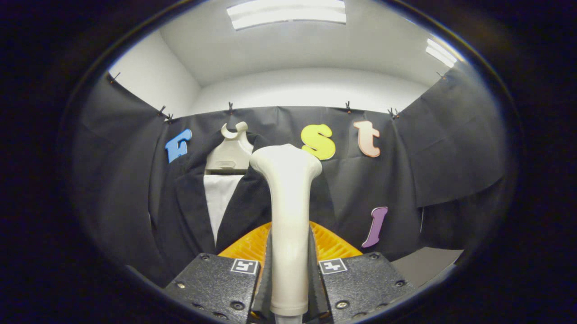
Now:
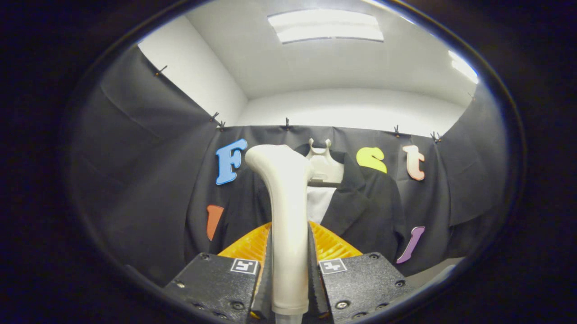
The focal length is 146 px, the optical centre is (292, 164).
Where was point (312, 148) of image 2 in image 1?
[224, 133]
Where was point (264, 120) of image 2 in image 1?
[212, 107]
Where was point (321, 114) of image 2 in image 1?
[268, 95]
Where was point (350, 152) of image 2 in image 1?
[293, 131]
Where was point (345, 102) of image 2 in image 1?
[295, 82]
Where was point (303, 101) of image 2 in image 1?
[252, 84]
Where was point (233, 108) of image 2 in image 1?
[183, 98]
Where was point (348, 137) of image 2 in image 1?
[292, 116]
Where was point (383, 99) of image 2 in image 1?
[337, 77]
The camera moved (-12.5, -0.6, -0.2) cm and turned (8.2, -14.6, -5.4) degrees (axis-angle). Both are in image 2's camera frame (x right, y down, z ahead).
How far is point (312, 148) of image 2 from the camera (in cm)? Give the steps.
Match in image 1: (224, 133)
Lens distortion: too large to triangulate
Depth by eye ≈ 35.0 cm
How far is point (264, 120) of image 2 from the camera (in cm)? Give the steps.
Match in image 1: (212, 107)
Lens distortion: too large to triangulate
Depth by eye ≈ 160.9 cm
